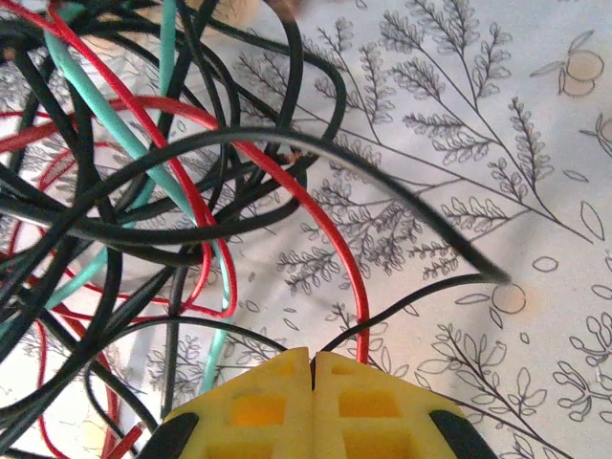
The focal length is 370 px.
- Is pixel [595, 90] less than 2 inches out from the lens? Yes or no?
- No
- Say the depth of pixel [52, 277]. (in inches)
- 3.5 inches
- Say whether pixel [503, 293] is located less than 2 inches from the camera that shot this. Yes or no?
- No
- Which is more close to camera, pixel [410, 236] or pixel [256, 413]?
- Pixel [256, 413]
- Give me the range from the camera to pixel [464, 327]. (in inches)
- 4.3 inches
